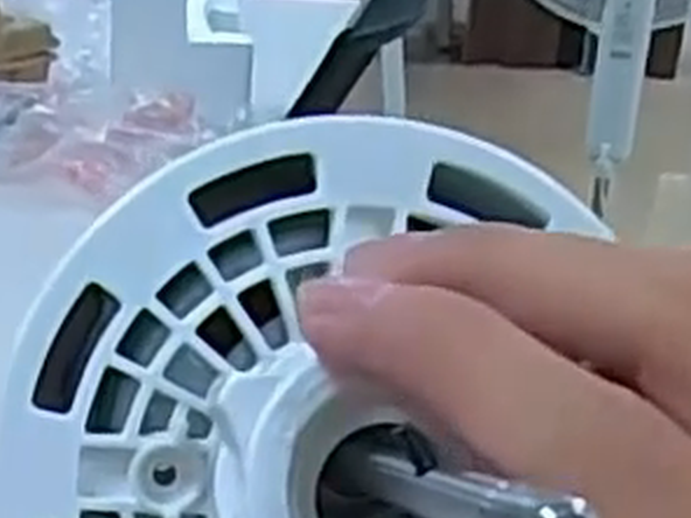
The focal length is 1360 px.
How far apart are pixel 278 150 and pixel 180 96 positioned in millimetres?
1464

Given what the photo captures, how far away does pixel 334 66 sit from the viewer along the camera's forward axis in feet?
4.967

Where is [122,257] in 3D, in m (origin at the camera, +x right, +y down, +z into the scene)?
(-0.035, 0.000, 0.212)

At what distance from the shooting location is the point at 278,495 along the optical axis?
191 mm

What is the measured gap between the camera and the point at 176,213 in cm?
21.4

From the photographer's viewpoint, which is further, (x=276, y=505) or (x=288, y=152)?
(x=288, y=152)

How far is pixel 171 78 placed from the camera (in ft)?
5.472

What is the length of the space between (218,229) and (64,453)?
4.3cm

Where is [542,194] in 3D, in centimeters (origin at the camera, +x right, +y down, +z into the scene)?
(3.1, -1.0, 22.8)

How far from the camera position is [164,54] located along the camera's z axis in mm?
1669

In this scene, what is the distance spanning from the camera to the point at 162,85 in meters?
1.660

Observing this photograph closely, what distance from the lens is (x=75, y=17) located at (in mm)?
1833

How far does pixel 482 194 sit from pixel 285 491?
6.4 centimetres

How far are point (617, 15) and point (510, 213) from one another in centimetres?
199.5

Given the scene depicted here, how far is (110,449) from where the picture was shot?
0.692 ft

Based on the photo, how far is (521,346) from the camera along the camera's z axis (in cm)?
17.5

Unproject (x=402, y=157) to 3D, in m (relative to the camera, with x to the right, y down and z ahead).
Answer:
(0.009, -0.016, 0.223)

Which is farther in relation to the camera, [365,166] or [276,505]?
[365,166]

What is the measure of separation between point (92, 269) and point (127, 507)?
3.8 cm
